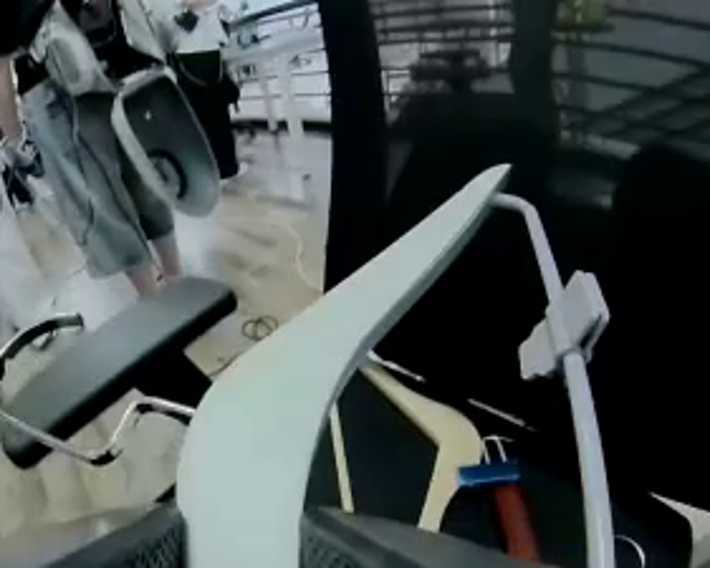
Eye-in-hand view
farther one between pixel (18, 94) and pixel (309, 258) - pixel (309, 258)
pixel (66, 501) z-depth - 74.7 cm
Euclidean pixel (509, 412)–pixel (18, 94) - 124.1 cm
